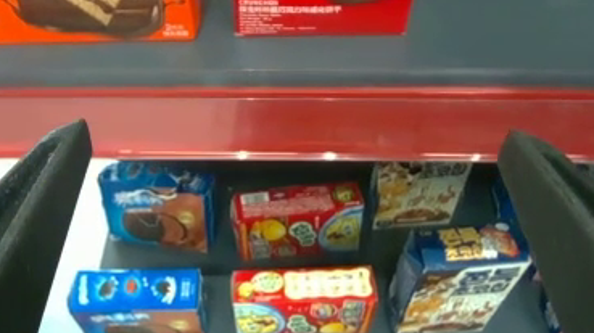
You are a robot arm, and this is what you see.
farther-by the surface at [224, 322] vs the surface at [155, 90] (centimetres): 31.3
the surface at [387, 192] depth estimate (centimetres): 63.0
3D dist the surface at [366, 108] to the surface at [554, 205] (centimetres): 17.5
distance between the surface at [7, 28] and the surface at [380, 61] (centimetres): 20.2
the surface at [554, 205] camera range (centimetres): 11.1
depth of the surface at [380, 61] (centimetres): 28.6
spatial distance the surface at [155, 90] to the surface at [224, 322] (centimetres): 37.7
